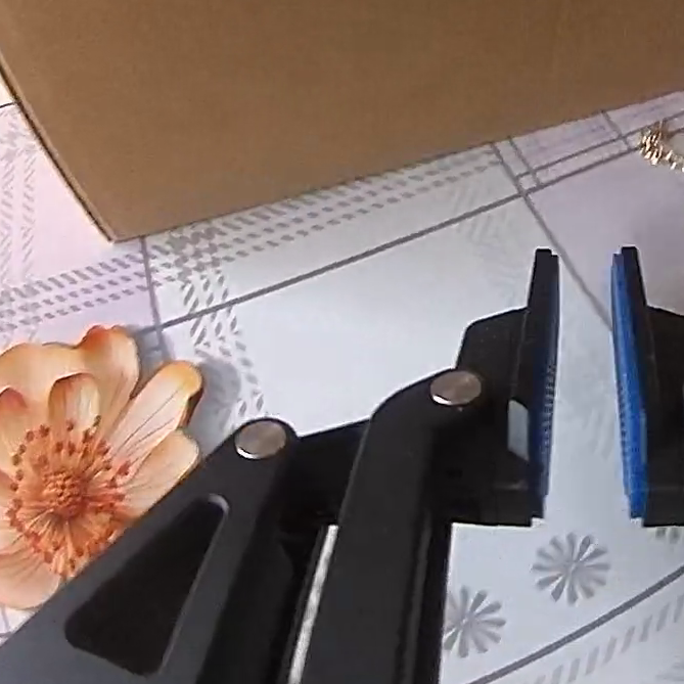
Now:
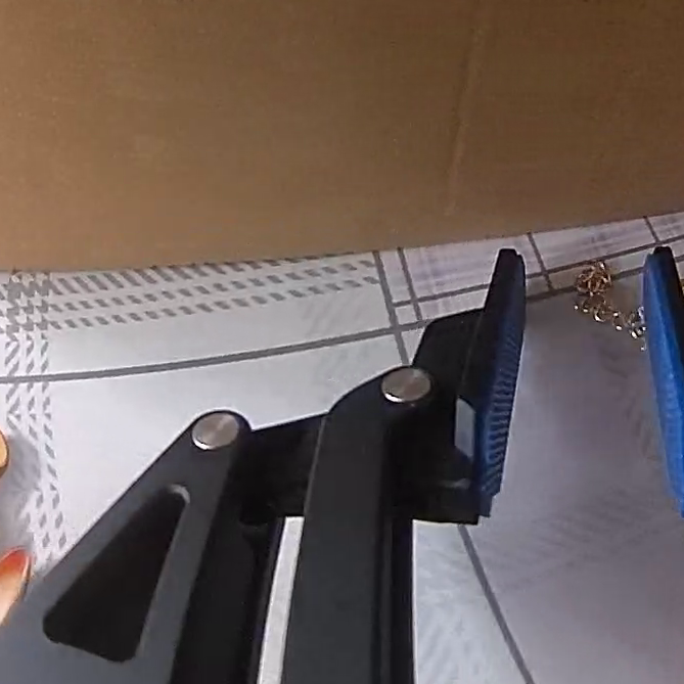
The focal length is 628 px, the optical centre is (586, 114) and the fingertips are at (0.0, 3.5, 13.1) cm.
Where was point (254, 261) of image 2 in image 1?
[394, 168]
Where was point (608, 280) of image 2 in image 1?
[665, 137]
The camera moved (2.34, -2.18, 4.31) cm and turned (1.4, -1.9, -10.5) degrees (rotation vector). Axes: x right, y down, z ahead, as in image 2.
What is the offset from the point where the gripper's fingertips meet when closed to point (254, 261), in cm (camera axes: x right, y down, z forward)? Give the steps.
In image 1: (394, 168)
Lens distortion: too large to triangulate
Depth by eye ~ 11.6 cm
Right of the camera ~ -7.0 cm
Down from the camera ~ 3.1 cm
From the fingertips = (right, down, depth) - fingertips = (-7.0, 3.1, 11.6) - (0.0, 3.5, 13.1) = (-7.0, -0.4, -1.5) cm
Between the fingers? no
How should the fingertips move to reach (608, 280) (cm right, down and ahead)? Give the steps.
In image 1: (665, 137)
Lens distortion: small
Corrected for the turn = (665, 137) rotated by (-1.4, 1.9, 10.5) degrees = (679, 168)
Parallax in y = 168 - 280 = -112 px
Pixels from centre = 168 - 114 = 54 px
Depth = (focal length * move down - pixels from centre * move ahead) / parallax = (628 * (-2.18) - 54 * 4.31) / (-112) = (-1369.04 - 232.74) / (-112) = -1601.78 / (-112) = 14.3 cm
Right of the camera = (x - centre x) * depth / focal length = (608 - 586) * 14.3 / 628 = 0.5 cm
Down from the camera = (y - centre y) * depth / focal length = (280 - 114) * 14.3 / 628 = 3.8 cm
From the fingertips = (right, down, depth) - fingertips = (0.5, 3.8, 14.3) - (0.0, 3.5, 13.1) = (0.5, 0.3, 1.2) cm
Between the fingers? maybe
